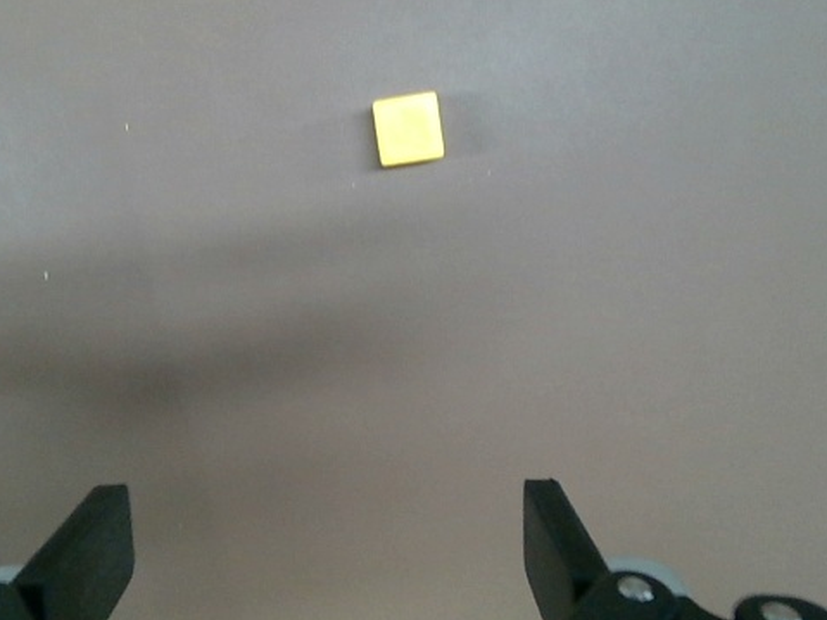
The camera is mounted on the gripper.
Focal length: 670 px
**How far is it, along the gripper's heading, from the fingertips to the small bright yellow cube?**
About 38.9 cm.

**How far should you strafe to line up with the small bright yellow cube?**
Estimate: 4.4 cm to the right.

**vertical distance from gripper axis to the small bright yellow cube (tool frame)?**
You need 11.8 cm up.

